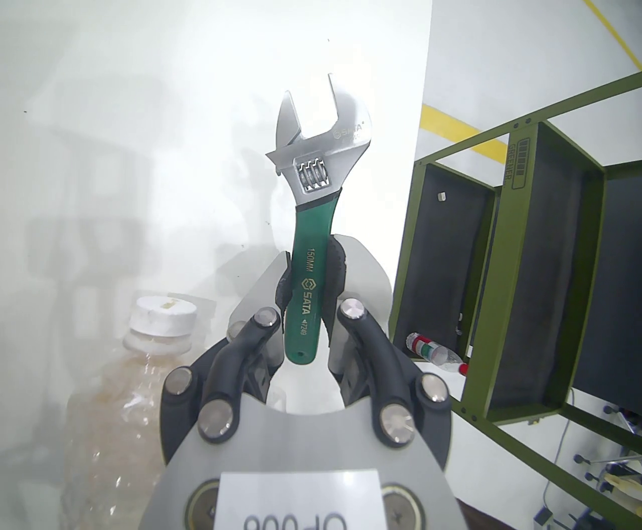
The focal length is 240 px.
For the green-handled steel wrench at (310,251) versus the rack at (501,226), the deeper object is the rack.
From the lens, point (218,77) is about 14.9 cm away.
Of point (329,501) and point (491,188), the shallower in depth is point (329,501).
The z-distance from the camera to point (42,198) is 12.7 cm.
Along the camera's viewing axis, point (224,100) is 15.1 cm out.
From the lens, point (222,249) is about 15.7 cm away.
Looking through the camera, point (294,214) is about 16.9 cm away.
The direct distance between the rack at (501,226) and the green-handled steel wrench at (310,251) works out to 56.0 cm.
